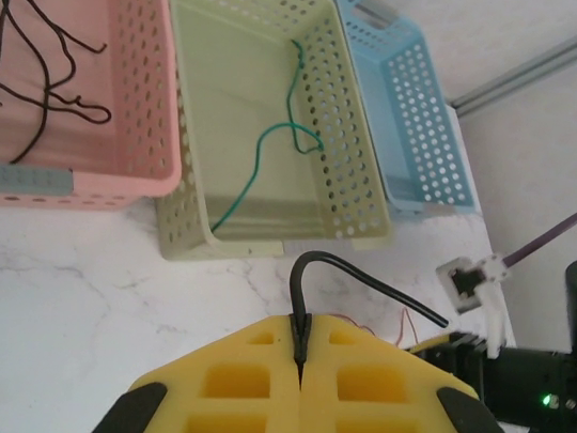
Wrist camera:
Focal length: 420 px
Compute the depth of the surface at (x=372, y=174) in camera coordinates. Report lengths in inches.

16.5 inches.

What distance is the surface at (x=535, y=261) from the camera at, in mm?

753 millimeters.

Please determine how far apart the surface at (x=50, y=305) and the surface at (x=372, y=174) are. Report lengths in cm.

29.8 centimeters.

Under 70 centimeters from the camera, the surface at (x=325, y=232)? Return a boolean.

True

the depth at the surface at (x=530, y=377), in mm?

284 millimeters.

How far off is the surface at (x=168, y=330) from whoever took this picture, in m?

0.318 meters.

